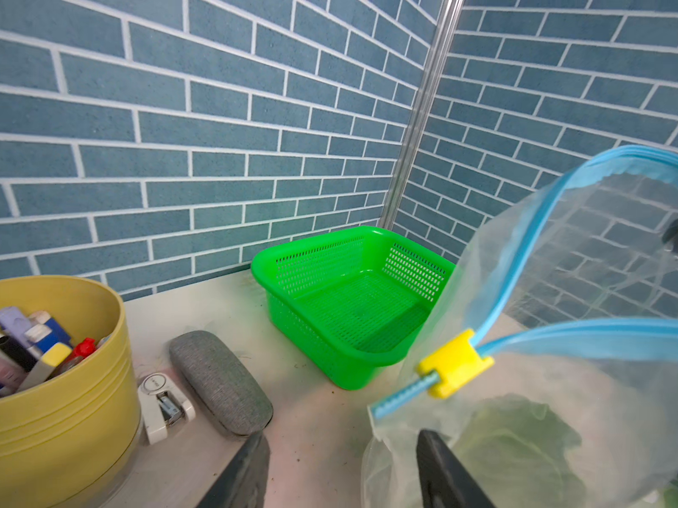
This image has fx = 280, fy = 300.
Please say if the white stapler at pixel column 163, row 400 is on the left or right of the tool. left
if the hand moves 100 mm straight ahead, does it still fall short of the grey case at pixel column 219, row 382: yes
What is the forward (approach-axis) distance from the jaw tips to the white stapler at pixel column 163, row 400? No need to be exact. 148 mm
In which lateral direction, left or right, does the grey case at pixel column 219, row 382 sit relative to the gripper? left
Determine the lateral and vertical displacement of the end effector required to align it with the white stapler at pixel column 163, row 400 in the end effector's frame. left 188 mm, down 158 mm
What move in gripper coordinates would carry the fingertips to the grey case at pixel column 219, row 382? left 135 mm, down 155 mm, forward 167 mm
